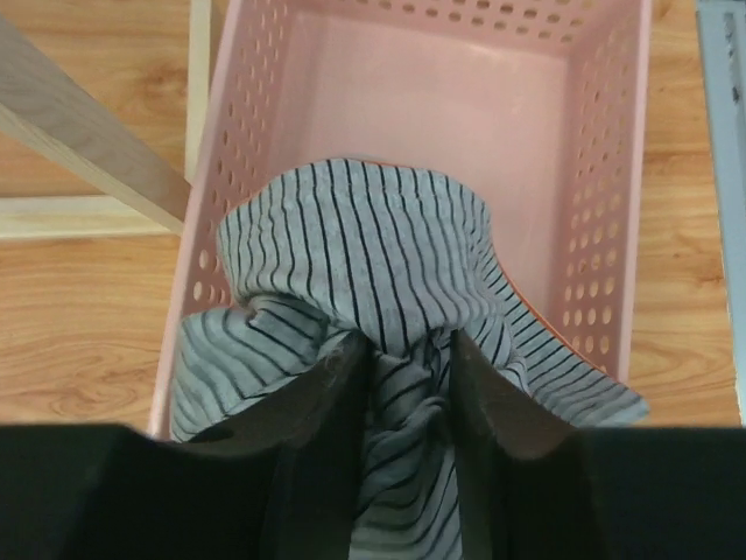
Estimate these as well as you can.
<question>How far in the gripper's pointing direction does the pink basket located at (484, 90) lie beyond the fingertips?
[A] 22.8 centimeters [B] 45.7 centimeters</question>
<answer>A</answer>
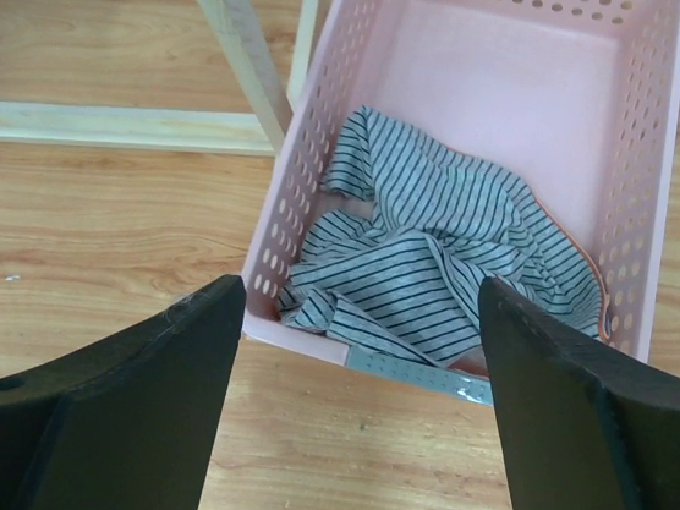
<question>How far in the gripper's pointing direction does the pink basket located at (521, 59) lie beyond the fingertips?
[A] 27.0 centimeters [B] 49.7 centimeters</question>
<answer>A</answer>
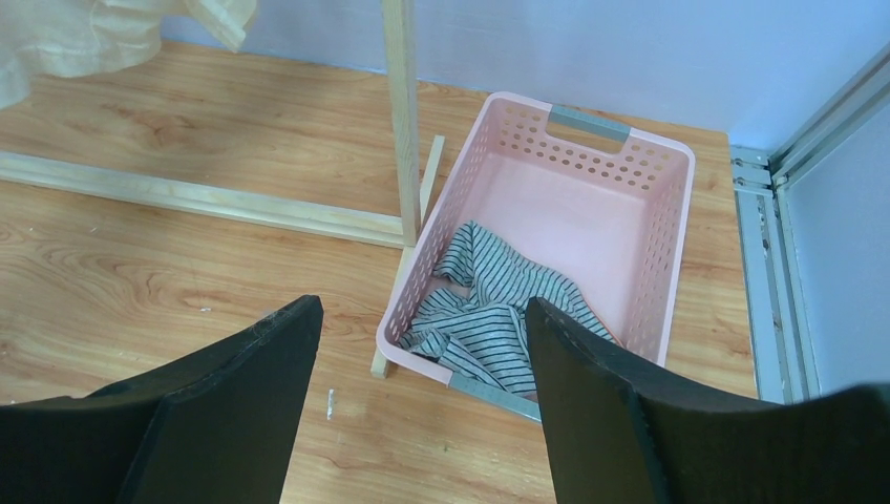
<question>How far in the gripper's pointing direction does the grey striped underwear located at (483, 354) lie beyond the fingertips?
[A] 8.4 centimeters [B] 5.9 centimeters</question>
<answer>A</answer>
